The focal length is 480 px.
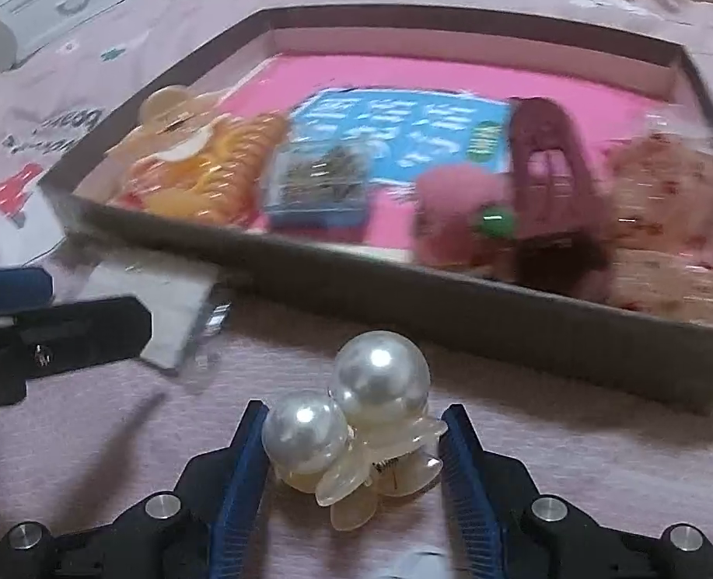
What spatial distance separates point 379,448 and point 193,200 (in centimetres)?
12.8

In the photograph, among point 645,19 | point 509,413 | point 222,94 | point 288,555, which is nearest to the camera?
point 288,555

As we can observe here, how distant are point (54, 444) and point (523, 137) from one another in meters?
0.217

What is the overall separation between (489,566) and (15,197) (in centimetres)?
33.9

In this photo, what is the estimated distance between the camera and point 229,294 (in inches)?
6.97

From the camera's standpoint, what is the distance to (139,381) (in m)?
0.154

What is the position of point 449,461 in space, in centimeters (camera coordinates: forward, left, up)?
(10.6, -2.2, -4.0)

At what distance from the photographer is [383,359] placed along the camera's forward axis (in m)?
0.110

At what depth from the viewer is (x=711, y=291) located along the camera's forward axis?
104mm

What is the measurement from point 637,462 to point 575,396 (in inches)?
1.13

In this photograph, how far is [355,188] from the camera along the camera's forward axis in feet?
0.610

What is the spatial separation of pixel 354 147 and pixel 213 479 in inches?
5.85

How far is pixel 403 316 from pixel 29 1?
1545 mm

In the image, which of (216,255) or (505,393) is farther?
(216,255)

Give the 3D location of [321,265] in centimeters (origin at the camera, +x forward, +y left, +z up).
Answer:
(14.2, 1.0, 0.7)

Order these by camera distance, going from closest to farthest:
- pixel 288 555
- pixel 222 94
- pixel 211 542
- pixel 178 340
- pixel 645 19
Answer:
pixel 211 542 → pixel 288 555 → pixel 178 340 → pixel 222 94 → pixel 645 19

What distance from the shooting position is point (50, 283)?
0.608 ft

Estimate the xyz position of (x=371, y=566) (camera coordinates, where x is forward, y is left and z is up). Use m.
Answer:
(0.107, -0.004, -0.071)

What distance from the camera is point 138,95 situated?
9.81 inches

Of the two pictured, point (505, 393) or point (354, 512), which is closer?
point (354, 512)

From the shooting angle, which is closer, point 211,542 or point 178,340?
point 211,542

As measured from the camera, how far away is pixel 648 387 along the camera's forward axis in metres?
0.124

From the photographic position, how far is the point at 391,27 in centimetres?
29.8
